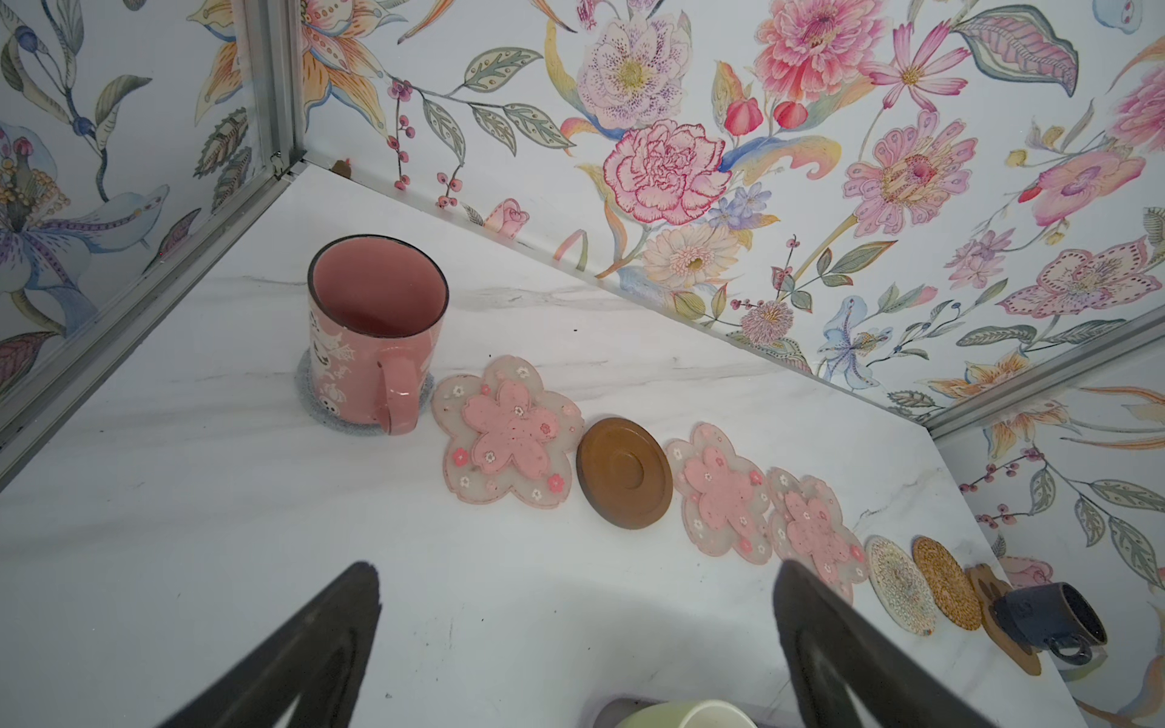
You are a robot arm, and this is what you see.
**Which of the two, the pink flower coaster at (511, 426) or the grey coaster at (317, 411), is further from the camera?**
pink flower coaster

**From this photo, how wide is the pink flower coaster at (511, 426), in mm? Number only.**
141

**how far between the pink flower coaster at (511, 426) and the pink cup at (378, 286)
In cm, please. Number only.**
16.8

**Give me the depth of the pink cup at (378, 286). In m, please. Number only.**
0.317

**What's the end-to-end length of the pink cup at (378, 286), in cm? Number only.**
13.6

